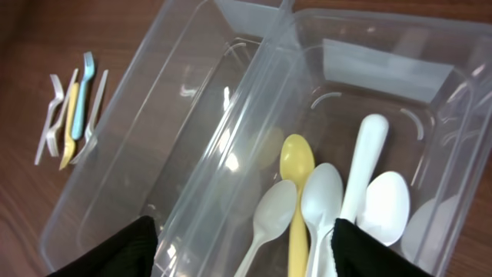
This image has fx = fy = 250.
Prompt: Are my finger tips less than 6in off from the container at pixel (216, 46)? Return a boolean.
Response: false

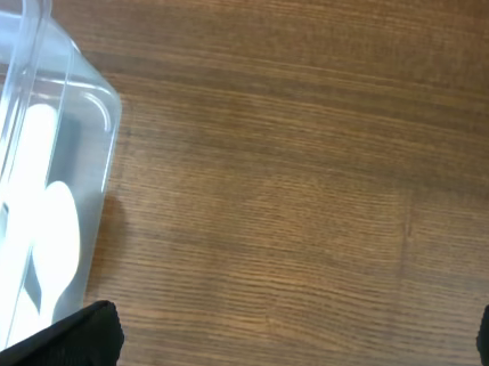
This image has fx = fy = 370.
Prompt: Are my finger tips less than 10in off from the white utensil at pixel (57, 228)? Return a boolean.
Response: true

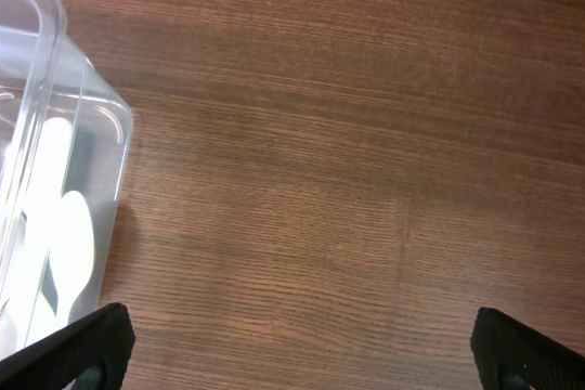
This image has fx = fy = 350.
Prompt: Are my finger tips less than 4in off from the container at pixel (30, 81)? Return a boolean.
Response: false

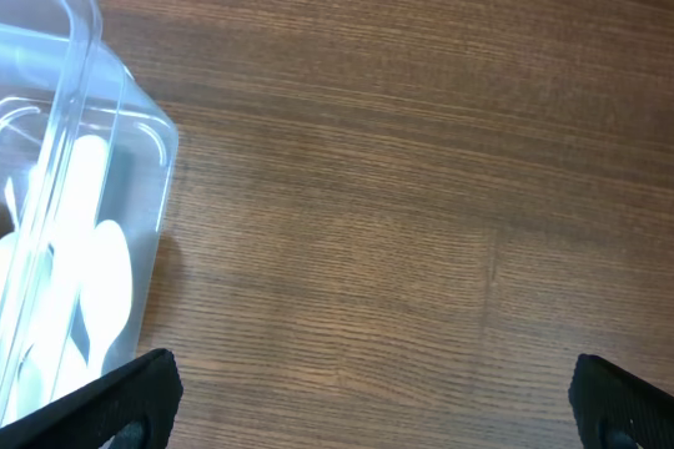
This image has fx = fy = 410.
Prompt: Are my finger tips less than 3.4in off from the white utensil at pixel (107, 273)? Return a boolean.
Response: false

